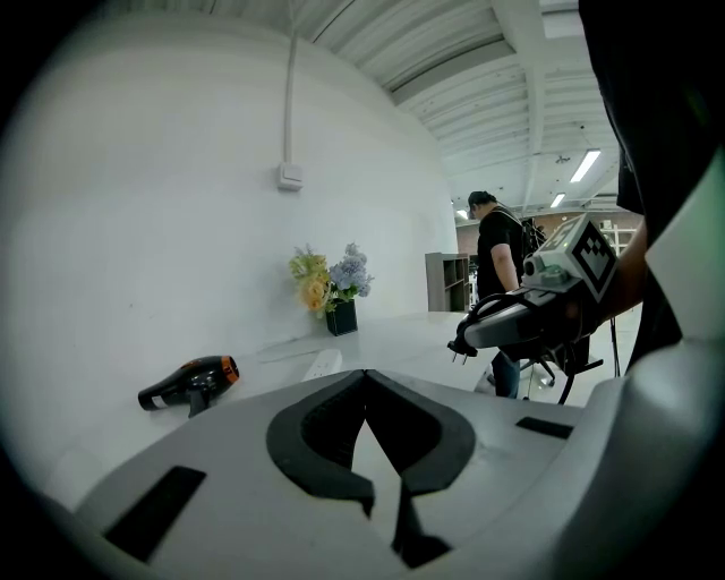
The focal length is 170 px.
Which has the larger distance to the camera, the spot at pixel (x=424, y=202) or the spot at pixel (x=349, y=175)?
spot at pixel (x=424, y=202)
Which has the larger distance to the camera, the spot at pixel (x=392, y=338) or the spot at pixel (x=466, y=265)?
spot at pixel (x=466, y=265)
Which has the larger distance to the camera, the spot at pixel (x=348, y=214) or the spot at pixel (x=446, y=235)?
spot at pixel (x=446, y=235)
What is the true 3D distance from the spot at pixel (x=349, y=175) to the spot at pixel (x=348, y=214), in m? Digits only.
0.218
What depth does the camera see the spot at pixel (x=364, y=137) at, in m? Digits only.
0.818
